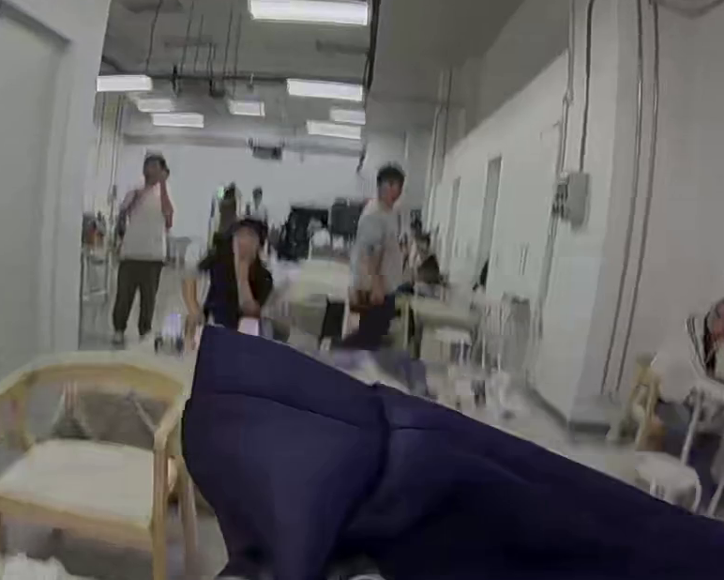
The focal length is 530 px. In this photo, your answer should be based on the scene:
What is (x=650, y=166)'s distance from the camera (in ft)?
10.929

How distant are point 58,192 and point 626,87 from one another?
3924 mm

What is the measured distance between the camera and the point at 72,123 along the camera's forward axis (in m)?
3.192

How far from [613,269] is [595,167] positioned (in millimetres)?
725

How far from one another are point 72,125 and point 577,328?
373.0cm

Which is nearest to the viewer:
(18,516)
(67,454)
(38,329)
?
(18,516)

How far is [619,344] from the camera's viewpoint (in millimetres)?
3427

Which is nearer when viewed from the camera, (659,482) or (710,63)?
(659,482)

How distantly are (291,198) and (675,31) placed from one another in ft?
16.905

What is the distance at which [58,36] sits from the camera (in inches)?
110.48

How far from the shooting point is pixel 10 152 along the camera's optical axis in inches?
100.62

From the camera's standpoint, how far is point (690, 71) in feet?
10.308

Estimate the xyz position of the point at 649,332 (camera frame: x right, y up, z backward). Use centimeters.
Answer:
(197.0, -25.4, -333.3)

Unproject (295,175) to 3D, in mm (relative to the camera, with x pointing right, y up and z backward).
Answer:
(-881, 1566, -7167)

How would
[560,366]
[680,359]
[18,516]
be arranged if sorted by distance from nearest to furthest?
[18,516] → [680,359] → [560,366]

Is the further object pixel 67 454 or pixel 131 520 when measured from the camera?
pixel 67 454

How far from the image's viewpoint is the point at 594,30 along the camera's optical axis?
351.3 centimetres

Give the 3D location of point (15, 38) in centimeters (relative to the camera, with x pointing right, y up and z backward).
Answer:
(-188.2, 146.5, -236.8)

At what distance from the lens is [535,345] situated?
4.188m

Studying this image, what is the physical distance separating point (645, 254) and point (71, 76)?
4.046 metres

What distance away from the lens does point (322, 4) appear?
16.994 feet

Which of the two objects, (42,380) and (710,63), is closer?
(42,380)

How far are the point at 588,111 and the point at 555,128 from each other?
2.247 ft
